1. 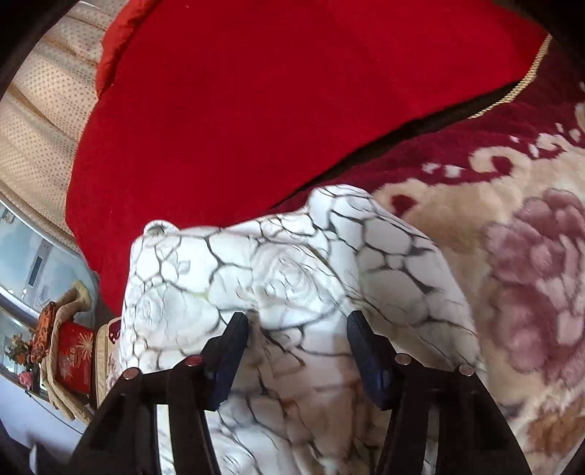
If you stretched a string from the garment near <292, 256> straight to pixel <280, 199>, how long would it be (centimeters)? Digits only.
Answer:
14.7
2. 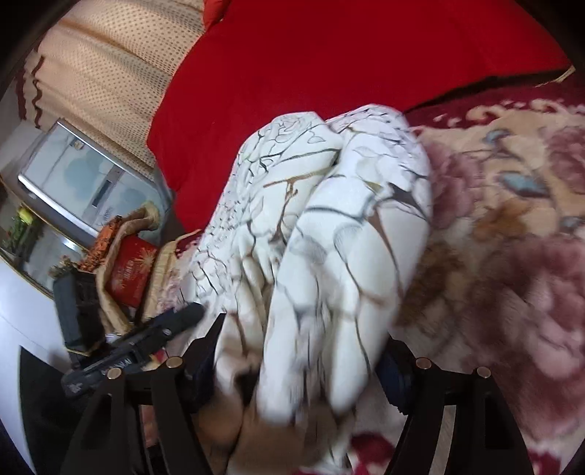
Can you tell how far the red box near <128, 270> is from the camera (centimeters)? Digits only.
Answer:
70.3
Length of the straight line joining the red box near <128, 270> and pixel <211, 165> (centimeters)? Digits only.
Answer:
54.4
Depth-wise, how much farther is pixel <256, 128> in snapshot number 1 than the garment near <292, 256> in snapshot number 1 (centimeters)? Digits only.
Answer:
10.3
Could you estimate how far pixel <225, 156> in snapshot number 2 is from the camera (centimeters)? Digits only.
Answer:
52.3
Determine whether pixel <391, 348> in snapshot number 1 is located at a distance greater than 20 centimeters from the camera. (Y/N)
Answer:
N
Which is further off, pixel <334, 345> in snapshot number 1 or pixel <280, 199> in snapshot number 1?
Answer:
pixel <280, 199> in snapshot number 1
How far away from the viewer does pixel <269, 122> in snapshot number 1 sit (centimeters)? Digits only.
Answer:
22.0
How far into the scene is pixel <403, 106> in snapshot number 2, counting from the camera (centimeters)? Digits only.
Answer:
24.7
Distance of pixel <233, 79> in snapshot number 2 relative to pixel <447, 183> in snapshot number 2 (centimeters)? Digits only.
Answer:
51.3
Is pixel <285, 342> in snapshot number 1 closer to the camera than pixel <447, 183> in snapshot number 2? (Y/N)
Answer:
Y
